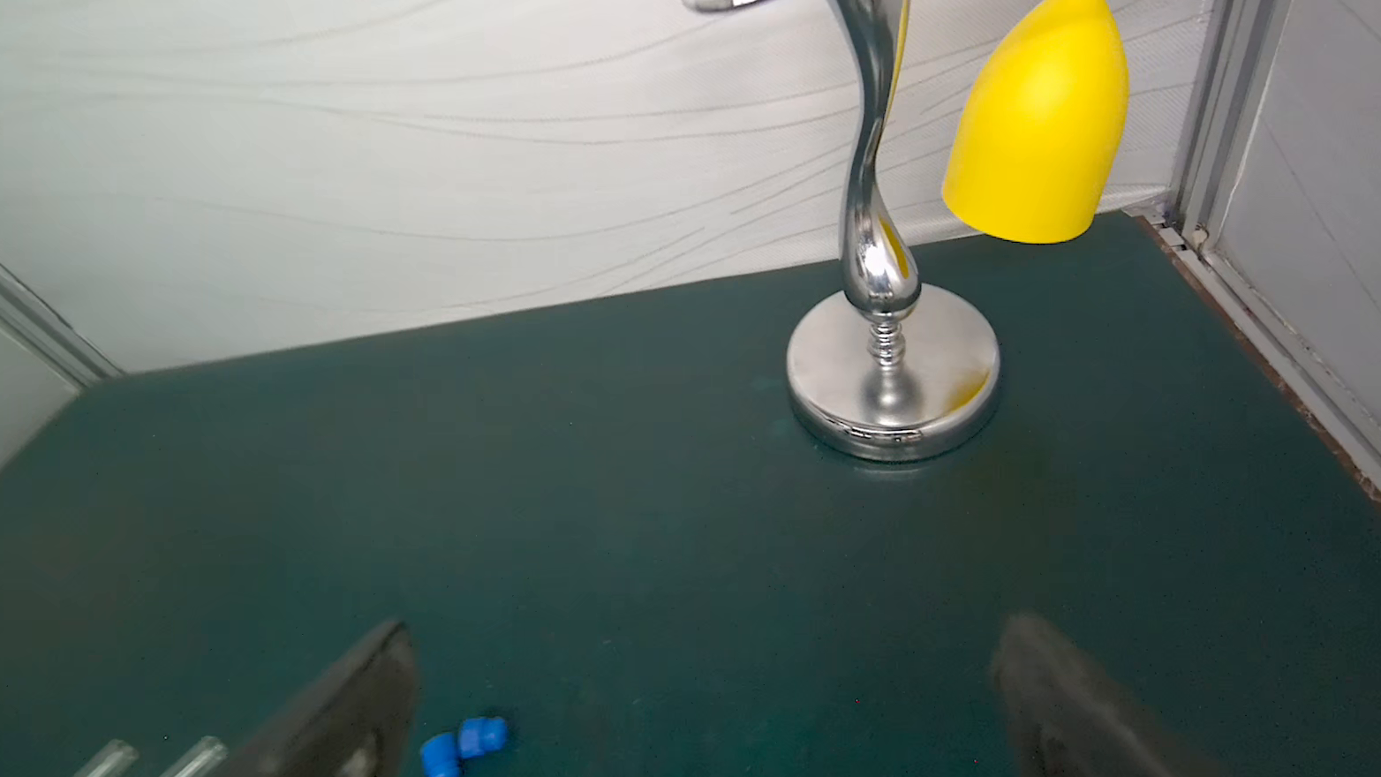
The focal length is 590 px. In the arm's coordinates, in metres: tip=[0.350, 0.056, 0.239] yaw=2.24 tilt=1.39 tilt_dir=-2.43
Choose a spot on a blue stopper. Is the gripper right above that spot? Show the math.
Blue stopper: pixel (443, 747)
Where the gripper would land: below the image
Offset right in the image ≈ -0.190 m
Offset up in the image ≈ 0.075 m
Image right, in the arm's axes = (cos(yaw), sin(yaw)) = (cos(2.24), sin(2.24)) = (-0.620, 0.784)
Image up, in the arm's axes = (-sin(yaw), cos(yaw)) = (-0.784, -0.620)
Move = offset right × image right + offset up × image up = -0.190 × (-0.620, 0.784) + 0.075 × (-0.784, -0.620) = (0.059, -0.195) m
New position = tip + move = (0.350, 0.056) + (0.059, -0.195) = (0.409, -0.139) m
Length of the move = √(0.059² + (-0.195)²) = 0.204 m
Lined up (within 0.02 m)? 0.204 ≥ 0.02, so no
